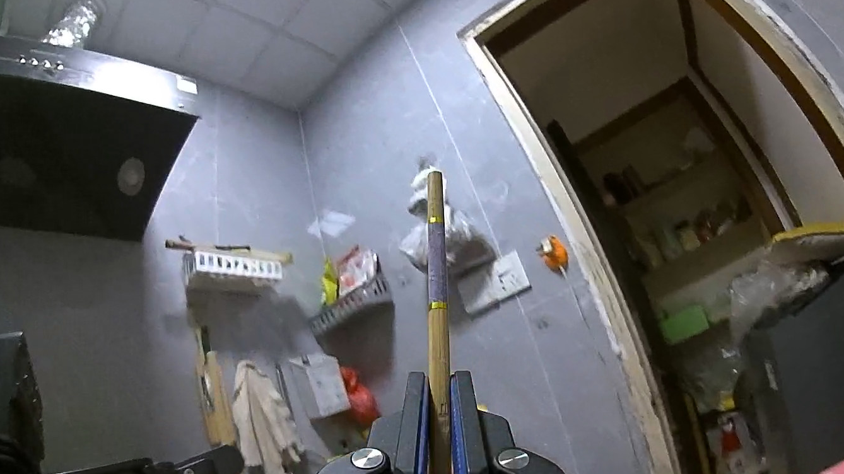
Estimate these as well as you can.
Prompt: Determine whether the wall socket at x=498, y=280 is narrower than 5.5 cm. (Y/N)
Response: N

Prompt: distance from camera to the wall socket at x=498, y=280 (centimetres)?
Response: 87.3

